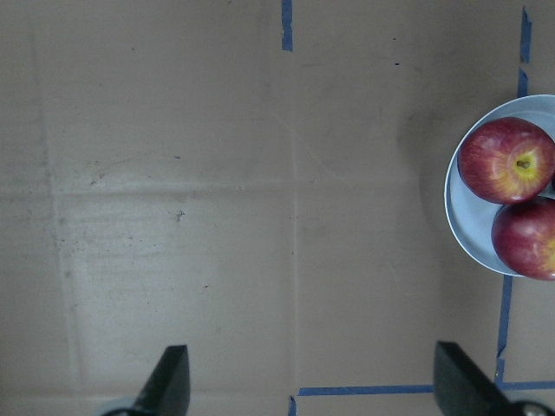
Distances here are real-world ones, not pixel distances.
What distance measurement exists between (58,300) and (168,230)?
0.146 metres

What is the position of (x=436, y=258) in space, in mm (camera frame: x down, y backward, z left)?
(57, -429, -165)

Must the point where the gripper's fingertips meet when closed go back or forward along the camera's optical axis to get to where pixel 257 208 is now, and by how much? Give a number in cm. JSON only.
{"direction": "forward", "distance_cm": 25.8}

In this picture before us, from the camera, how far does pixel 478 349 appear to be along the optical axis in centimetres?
44.8

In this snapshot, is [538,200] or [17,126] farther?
[17,126]

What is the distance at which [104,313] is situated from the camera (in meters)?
0.436

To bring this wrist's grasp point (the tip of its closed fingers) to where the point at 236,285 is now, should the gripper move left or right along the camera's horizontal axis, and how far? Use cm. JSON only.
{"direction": "left", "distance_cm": 6.1}

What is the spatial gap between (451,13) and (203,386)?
470 mm

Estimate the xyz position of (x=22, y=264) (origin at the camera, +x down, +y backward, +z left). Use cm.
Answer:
(6.3, -42.5, 27.6)

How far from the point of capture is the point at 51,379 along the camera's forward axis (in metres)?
0.448

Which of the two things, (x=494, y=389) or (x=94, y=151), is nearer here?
(x=494, y=389)

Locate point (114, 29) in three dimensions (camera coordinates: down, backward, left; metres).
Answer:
(-0.170, -0.386, 0.163)

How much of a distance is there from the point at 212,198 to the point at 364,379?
26.5cm

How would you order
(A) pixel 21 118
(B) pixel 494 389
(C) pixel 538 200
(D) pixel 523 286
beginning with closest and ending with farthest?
1. (B) pixel 494 389
2. (C) pixel 538 200
3. (A) pixel 21 118
4. (D) pixel 523 286

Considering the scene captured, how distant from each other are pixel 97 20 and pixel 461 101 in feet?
1.199

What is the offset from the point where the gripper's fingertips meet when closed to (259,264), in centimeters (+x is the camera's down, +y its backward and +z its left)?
(0.3, -26.8, 3.5)

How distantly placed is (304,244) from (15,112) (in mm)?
321

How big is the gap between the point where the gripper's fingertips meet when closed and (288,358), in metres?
0.308

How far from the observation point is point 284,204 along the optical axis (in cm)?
41.7

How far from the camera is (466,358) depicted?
131 mm

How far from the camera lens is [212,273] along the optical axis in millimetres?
429

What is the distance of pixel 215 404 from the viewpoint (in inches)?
17.95

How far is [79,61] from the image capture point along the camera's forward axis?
39.0 centimetres

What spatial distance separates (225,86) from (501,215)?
301 mm

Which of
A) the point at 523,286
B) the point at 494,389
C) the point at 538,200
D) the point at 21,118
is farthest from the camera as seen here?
the point at 523,286

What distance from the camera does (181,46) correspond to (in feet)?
1.277

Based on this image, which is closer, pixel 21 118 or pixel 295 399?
pixel 21 118
